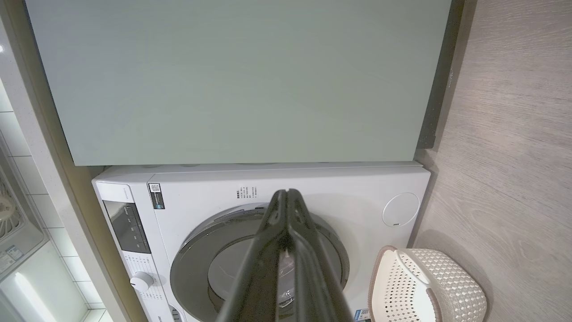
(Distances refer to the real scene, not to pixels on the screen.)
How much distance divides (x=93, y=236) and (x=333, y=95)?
0.673m

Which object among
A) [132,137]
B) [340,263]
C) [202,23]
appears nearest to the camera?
[202,23]

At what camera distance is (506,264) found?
1.442 ft

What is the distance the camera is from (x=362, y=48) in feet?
1.535

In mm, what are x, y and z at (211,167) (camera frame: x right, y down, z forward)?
(-184, -30, 535)

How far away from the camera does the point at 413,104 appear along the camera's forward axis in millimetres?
533

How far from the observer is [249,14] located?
16.44 inches

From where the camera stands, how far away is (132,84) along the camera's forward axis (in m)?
0.432

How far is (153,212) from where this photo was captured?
0.534 meters

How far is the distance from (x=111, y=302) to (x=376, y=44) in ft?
3.096

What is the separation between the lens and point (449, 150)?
58.4cm

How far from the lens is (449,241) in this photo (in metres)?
0.589

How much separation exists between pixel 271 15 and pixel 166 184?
0.429 meters

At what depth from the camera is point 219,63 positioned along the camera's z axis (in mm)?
442

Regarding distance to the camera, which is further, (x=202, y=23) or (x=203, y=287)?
(x=203, y=287)

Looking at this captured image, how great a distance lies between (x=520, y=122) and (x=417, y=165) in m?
0.250

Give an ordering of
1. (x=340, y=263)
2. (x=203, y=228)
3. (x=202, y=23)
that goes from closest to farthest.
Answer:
(x=202, y=23)
(x=203, y=228)
(x=340, y=263)

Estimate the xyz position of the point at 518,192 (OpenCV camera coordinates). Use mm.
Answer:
(464, 25, 418)

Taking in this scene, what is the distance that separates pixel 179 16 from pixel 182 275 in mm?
593

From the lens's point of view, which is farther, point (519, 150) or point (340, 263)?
point (340, 263)

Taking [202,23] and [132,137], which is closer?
[202,23]

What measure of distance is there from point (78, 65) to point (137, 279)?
1.749 feet

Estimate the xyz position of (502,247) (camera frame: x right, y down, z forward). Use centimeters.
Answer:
(46.1, 14.5, 44.7)
